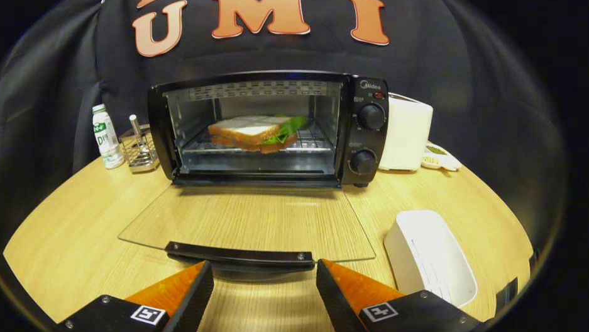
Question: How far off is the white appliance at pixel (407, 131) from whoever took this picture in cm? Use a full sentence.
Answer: The z-distance from the camera to the white appliance at pixel (407, 131) is 33.4 cm.

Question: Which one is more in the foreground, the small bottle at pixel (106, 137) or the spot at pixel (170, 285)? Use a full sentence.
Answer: Of the small bottle at pixel (106, 137) and the spot at pixel (170, 285), the camera is closer to the spot at pixel (170, 285).

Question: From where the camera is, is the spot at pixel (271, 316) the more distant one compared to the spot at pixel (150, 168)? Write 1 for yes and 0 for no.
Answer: 0

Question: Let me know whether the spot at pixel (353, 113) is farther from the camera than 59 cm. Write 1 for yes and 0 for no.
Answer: 0

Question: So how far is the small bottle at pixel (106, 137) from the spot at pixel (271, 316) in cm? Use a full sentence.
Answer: The Euclidean distance from the small bottle at pixel (106, 137) to the spot at pixel (271, 316) measures 52.7 cm.

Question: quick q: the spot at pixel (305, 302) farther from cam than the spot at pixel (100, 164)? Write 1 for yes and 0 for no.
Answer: 0

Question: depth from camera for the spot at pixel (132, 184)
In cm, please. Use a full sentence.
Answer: The z-distance from the camera to the spot at pixel (132, 184) is 30.3 cm.

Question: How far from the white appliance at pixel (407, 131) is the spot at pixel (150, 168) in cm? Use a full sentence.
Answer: Taking depth into account, the spot at pixel (150, 168) and the white appliance at pixel (407, 131) are 50.0 cm apart.

